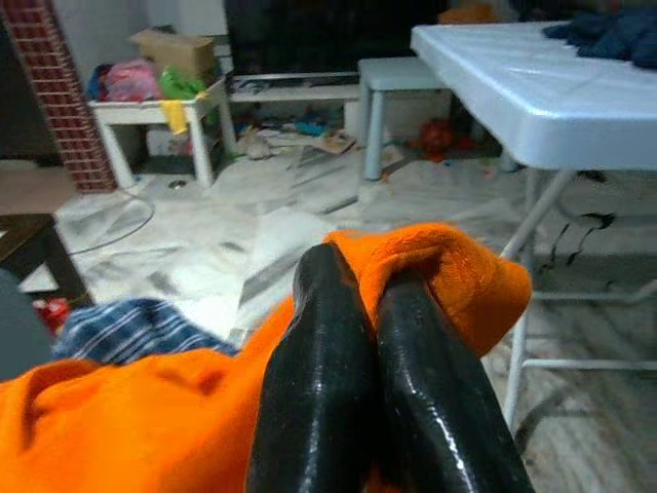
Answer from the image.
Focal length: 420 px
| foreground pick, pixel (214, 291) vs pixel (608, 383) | Pixel (608, 383). |
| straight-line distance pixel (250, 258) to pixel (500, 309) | 4 ft. |
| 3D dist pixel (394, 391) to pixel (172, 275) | 4 ft. |
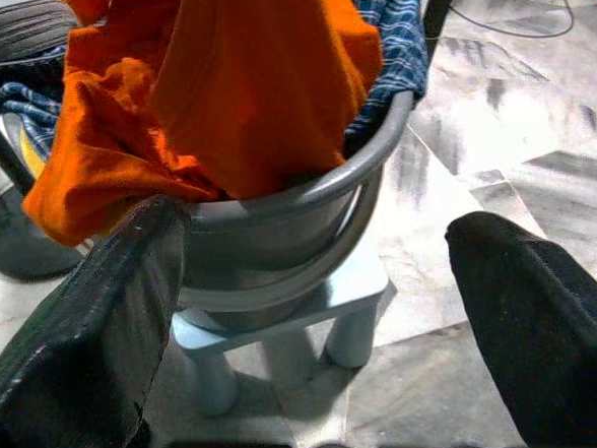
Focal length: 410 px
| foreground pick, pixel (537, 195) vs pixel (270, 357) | Pixel (270, 357). |
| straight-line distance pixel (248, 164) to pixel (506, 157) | 3 ft. |
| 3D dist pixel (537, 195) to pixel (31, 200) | 4 ft. |
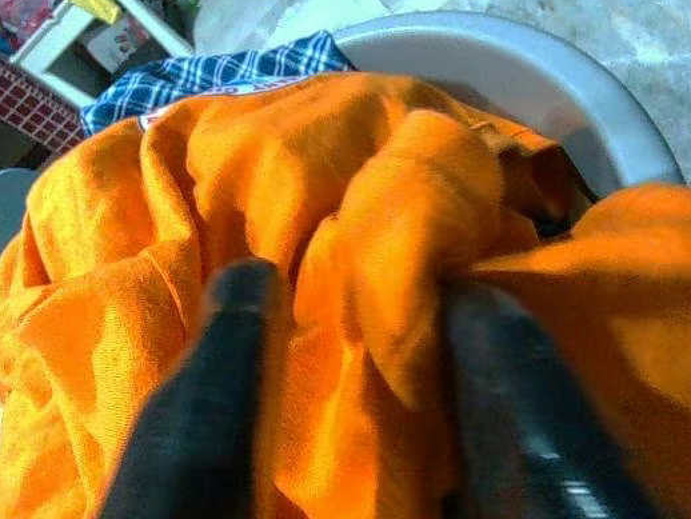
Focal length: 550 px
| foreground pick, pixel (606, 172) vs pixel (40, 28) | Pixel (606, 172). |
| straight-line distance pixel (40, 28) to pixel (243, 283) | 6 ft. |
